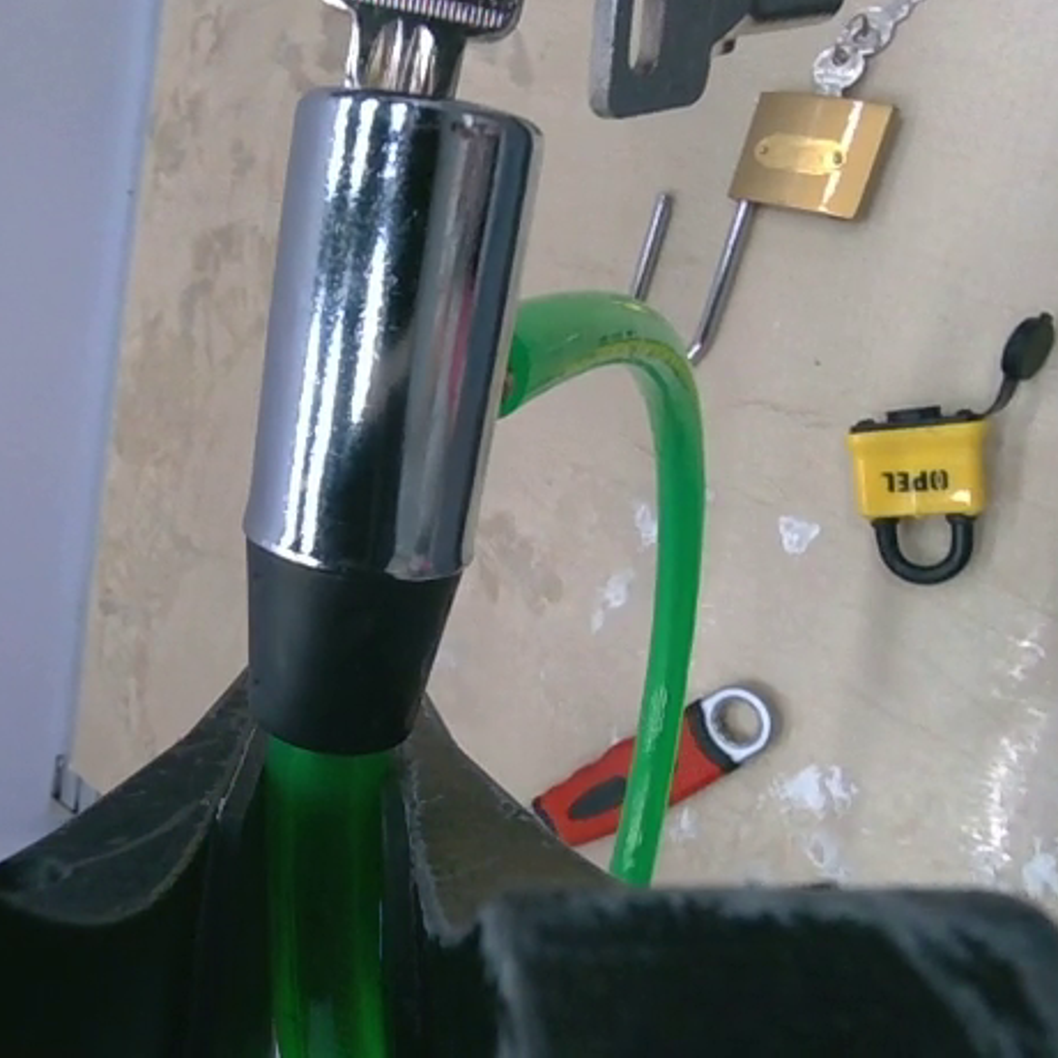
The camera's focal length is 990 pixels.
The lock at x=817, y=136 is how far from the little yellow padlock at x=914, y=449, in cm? 13.6 cm.
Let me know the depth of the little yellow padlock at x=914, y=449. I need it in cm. 36.5 cm.
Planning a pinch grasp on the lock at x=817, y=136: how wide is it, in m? 0.055 m.
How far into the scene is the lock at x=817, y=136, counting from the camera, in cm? 39.9 cm.
